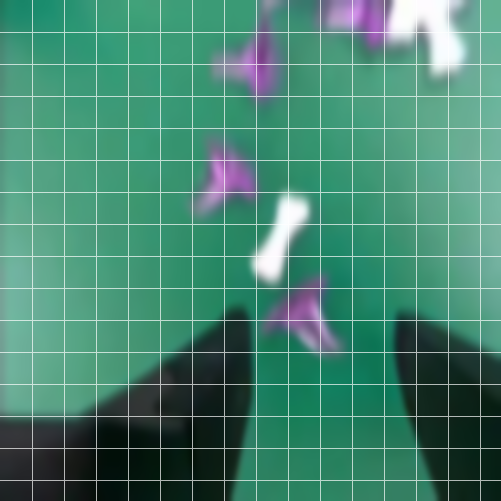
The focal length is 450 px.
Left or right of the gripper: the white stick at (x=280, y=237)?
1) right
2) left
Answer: 2)
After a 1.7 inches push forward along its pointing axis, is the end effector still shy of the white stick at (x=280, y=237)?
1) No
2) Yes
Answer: 1)
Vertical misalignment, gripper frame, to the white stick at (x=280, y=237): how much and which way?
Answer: up 0.5 inches
